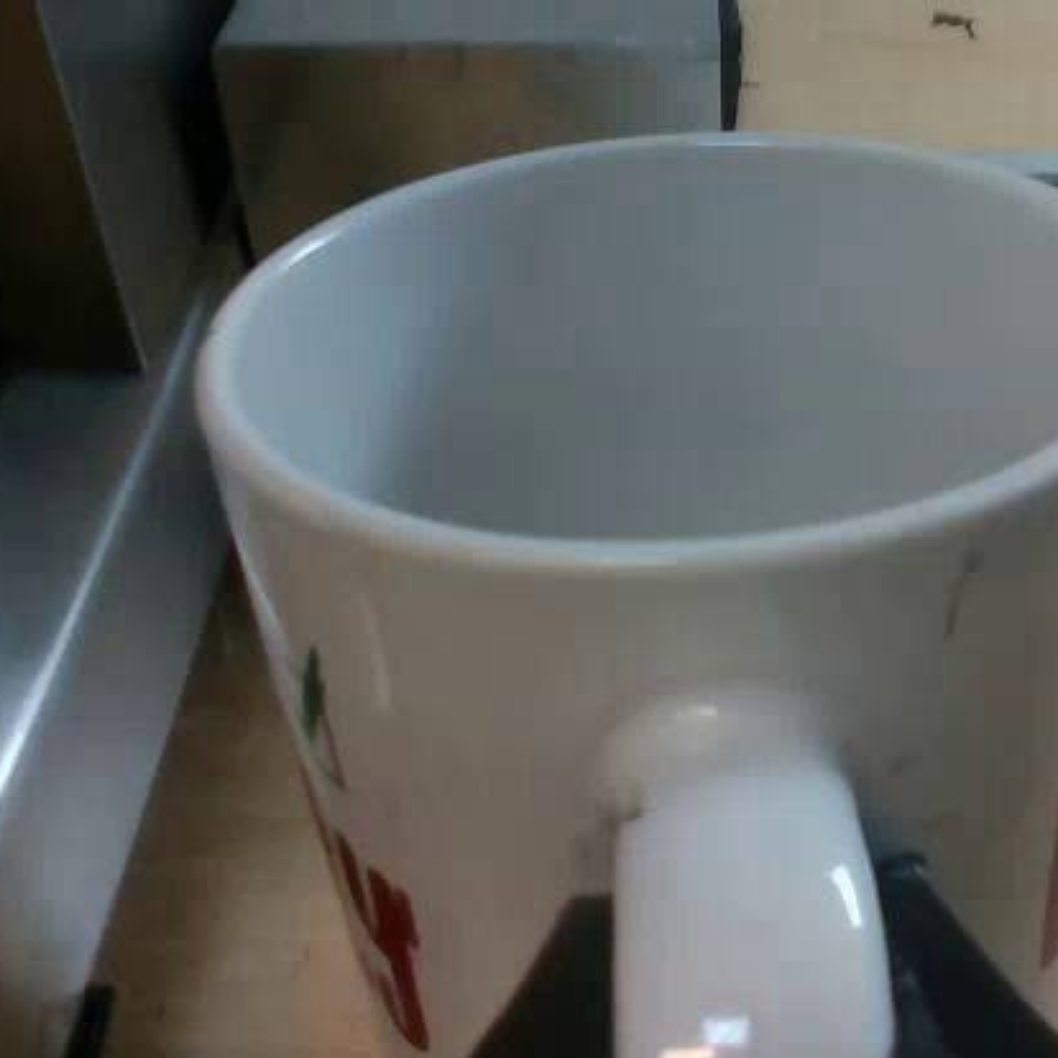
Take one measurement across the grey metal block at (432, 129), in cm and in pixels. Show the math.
Physical size ≈ 7.5 cm
Edges: (228, 129), (721, 129)
Size in the image = 721 - 228 = 493 px
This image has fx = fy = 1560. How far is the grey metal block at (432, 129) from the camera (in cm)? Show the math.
Distance = focal length · physical size / size in the image = 1560 · 7.5 / 493 = 23.7 cm
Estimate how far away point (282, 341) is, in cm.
14.1
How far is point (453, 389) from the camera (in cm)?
16.3
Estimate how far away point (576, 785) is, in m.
0.112
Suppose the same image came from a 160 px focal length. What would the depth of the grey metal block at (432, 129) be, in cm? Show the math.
Distance = focal length · physical size / size in the image = 160 · 7.5 / 493 = 2.4 cm
